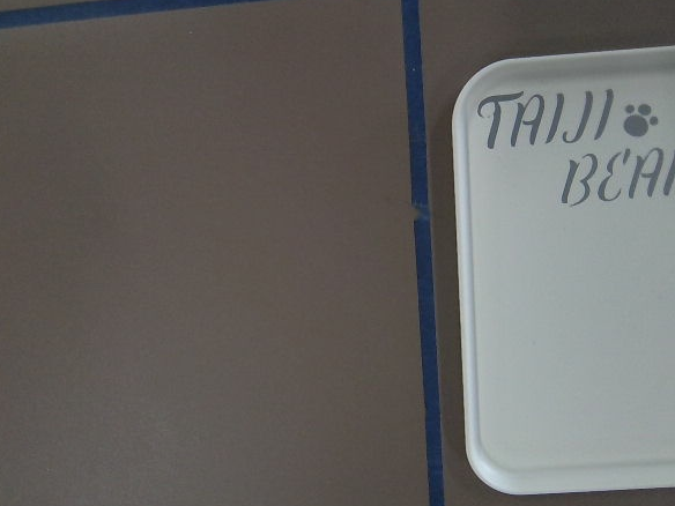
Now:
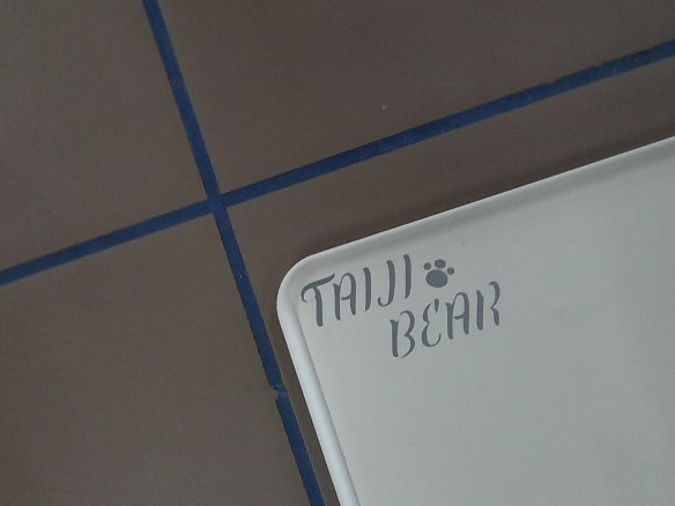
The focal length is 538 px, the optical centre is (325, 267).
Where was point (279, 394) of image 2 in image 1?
[420, 215]
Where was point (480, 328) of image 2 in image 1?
[665, 193]
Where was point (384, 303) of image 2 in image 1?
[569, 139]
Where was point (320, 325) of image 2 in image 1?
[490, 147]
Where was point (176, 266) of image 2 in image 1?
[343, 39]
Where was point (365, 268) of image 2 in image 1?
[560, 94]
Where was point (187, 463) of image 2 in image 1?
[297, 270]
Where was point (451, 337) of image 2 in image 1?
[631, 196]
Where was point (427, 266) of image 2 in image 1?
[629, 109]
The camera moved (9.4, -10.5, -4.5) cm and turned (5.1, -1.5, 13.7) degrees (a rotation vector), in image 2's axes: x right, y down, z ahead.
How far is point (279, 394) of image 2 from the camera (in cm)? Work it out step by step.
In image 1: (420, 215)
Lens distortion: small
With the camera's turn undone = (420, 215) rotated by (-5.1, 1.5, -13.7) degrees = (424, 240)
Shift in y = 240 - 394 = -154 px
Pixels from centre = 240 - 267 = -27 px
Depth = (focal length × move down - pixels from centre × move ahead) / shift = (538 × (-10.5) - (-27) × (-4.5)) / (-154) = (-5649 - 121.5) / (-154) = -5770.5 / (-154) = 37.5 cm
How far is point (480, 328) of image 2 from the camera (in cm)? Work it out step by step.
In image 1: (665, 193)
Lens distortion: small
With the camera's turn undone = (665, 193) rotated by (-5.1, 1.5, -13.7) degrees = (658, 160)
Shift in x = 658 - 480 = 178 px
Pixels from centre = 658 - 325 = 333 px
Depth = (focal length × move right - pixels from centre × move ahead) / shift = (538 × 9.4 - 333 × (-4.5)) / 178 = (5057.2 - (-1498.5)) / 178 = 6555.7 / 178 = 36.8 cm
